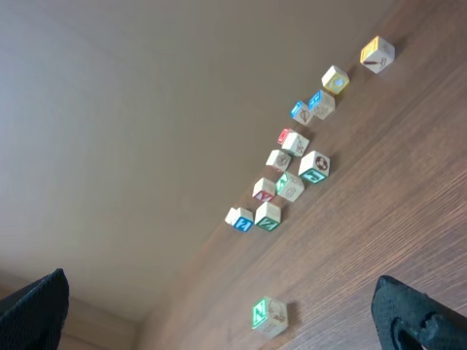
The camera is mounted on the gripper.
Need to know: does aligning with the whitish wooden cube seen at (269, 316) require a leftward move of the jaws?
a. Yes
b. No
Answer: b. No
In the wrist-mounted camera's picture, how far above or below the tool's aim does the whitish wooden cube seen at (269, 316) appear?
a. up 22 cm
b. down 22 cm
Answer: b. down 22 cm
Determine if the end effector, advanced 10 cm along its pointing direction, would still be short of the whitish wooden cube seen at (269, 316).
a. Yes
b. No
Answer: a. Yes
